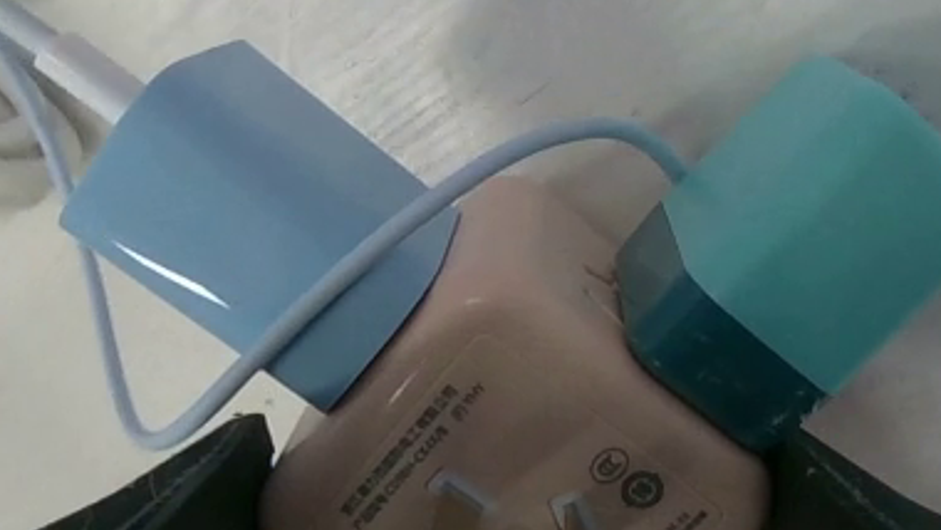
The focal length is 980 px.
Q: Would a gripper starting at the right edge of the image have more or less risk of hitting the teal plug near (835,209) than one at the left edge?
A: More.
Q: If the camera panned right, would the teal plug's distance from the centre of the view grow?
A: No.
